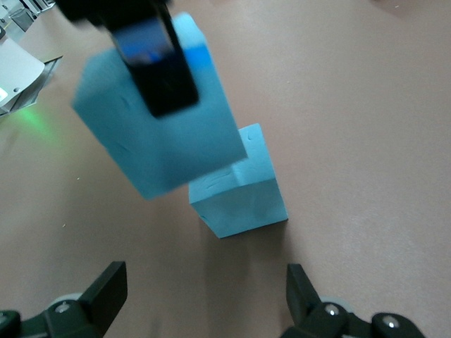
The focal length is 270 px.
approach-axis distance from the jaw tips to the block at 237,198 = 3.5 cm
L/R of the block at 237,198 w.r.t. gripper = right
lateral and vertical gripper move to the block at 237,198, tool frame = right by 1.8 cm, up by 3.5 cm
